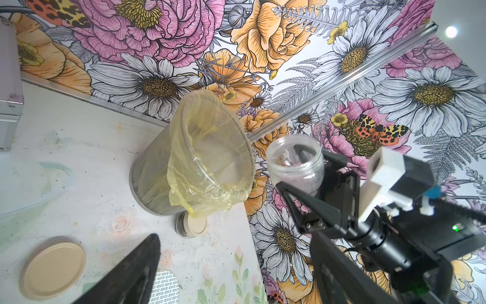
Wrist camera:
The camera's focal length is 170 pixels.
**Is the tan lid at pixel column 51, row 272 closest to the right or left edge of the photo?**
left

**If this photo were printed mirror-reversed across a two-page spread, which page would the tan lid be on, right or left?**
right

